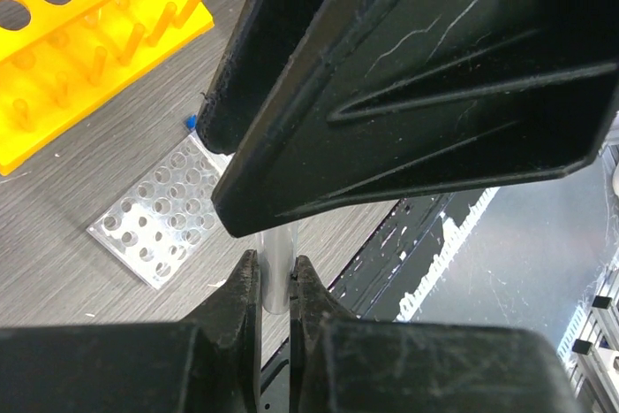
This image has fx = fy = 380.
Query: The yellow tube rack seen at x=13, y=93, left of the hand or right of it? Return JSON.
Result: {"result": "left"}
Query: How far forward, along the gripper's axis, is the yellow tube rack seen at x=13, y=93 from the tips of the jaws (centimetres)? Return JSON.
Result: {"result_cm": 17.6}
